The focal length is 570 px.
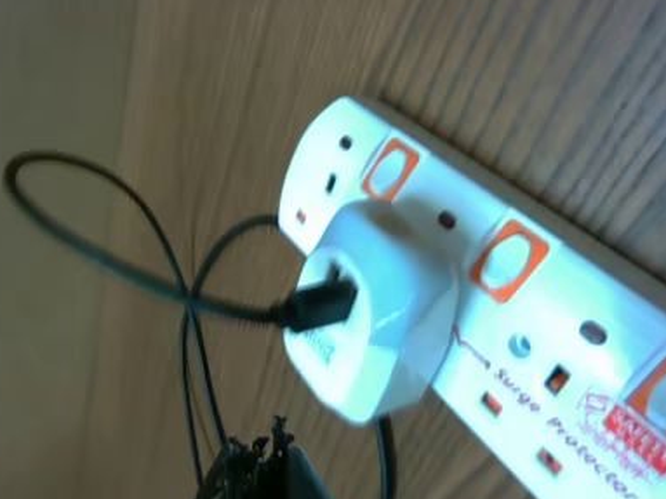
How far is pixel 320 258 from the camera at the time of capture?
0.607 feet

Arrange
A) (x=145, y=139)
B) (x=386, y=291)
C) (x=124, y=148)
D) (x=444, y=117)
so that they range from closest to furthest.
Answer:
1. (x=386, y=291)
2. (x=444, y=117)
3. (x=145, y=139)
4. (x=124, y=148)

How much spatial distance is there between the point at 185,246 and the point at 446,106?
0.774 feet

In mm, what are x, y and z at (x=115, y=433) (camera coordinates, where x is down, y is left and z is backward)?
(190, 224, -557)

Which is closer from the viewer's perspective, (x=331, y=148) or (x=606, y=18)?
(x=606, y=18)

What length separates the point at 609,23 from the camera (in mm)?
174

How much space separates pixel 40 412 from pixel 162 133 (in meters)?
0.409

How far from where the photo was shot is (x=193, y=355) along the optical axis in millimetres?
398

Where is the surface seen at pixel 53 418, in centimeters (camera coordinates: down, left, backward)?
(20.2, 33.5, -63.8)

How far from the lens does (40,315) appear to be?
537 millimetres

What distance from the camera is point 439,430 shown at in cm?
23.4

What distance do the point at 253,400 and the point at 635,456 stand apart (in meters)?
0.232

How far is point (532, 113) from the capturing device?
19.3cm

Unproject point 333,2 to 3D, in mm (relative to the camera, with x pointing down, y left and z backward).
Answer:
(-112, 1, -261)

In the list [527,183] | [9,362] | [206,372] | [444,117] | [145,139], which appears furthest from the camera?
[9,362]

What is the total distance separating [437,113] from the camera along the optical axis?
222 millimetres

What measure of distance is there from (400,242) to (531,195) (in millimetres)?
56

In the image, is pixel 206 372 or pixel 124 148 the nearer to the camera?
pixel 206 372

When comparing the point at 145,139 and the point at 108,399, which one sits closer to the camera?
the point at 145,139

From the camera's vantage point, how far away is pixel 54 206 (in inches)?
18.64

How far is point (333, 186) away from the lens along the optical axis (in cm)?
23.1

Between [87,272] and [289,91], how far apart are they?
348 mm

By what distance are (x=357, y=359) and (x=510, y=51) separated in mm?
115
